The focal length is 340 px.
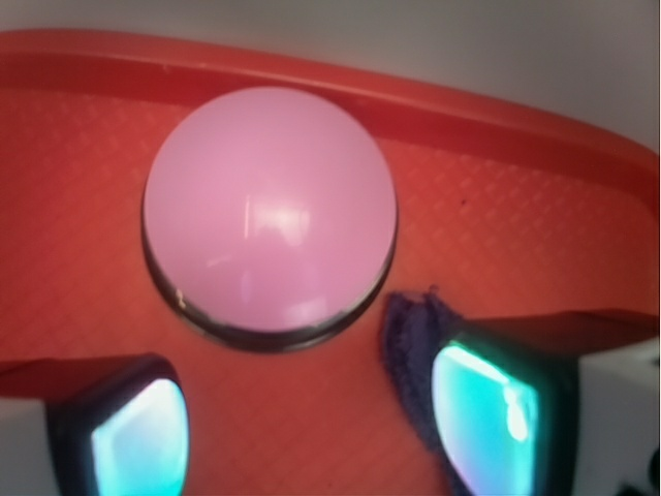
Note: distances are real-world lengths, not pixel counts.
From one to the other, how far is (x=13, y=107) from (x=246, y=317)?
0.420 feet

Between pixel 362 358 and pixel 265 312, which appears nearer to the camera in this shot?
pixel 265 312

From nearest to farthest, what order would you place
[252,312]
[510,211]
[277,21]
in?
[252,312]
[277,21]
[510,211]

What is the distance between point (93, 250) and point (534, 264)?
168 millimetres

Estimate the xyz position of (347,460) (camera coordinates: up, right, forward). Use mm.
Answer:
(-71, 12, 114)

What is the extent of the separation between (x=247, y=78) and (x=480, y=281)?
116 mm

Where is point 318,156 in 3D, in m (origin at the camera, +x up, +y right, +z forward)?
(0.027, 0.001, 0.095)

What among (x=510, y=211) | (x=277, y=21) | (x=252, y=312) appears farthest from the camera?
(x=510, y=211)

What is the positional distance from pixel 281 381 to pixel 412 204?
8.2cm

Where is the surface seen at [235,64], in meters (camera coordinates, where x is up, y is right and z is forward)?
(0.068, -0.028, 0.120)

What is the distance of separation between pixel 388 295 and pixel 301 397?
0.047 m

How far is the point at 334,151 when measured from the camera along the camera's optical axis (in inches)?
3.79

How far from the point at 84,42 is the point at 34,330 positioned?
104 millimetres

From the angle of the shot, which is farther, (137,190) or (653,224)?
(653,224)

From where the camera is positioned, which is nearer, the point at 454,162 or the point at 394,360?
the point at 394,360

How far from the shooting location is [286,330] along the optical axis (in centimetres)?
8.8

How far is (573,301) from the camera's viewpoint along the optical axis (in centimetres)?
13.5

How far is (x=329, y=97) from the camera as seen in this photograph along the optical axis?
0.125 m

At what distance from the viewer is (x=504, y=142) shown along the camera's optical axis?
0.132 meters

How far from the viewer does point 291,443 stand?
0.371ft

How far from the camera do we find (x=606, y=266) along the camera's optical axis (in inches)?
5.51

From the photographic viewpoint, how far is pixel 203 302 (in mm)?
86

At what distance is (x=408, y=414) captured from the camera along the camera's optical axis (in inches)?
4.45
